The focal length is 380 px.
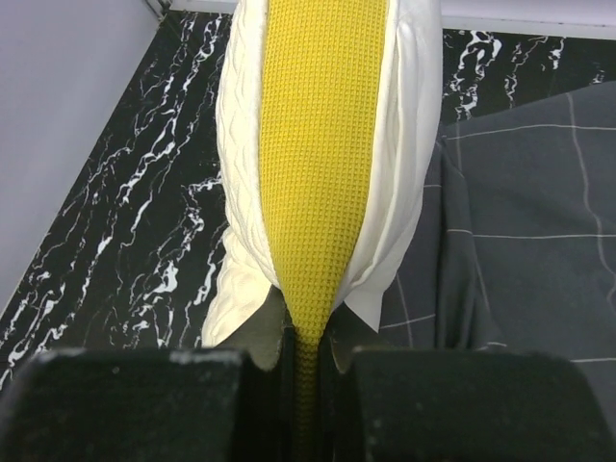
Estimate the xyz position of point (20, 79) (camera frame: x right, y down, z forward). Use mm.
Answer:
(-407, -218, 521)

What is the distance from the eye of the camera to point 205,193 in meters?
0.491

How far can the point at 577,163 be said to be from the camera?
373 millimetres

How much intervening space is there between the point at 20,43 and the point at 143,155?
0.214m

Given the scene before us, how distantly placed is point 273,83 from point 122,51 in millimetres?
690

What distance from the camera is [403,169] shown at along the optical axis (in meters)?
0.096

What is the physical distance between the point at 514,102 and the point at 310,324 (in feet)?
1.411

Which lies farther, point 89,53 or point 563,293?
point 89,53

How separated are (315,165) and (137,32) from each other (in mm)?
729

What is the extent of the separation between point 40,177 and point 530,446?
71.2 centimetres

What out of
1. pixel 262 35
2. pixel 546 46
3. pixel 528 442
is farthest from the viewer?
pixel 546 46

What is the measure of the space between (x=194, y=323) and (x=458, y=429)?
1.450 feet

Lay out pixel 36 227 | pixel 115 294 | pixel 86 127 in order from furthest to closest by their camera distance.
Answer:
pixel 86 127 > pixel 36 227 > pixel 115 294

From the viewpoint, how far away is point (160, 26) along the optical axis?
630mm

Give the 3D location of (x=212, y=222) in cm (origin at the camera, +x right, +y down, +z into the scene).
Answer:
(-12.5, -1.5, 47.4)

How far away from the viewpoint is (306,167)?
3.64 inches

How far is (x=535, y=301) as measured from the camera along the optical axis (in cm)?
31.8

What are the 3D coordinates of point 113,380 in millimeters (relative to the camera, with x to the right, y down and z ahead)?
(-17, 12, 32)

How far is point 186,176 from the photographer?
1.670ft

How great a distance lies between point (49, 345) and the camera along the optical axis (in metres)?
0.484

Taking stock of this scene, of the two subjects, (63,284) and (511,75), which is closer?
(511,75)

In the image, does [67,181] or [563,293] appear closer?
[563,293]

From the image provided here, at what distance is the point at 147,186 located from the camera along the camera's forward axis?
52.3 centimetres
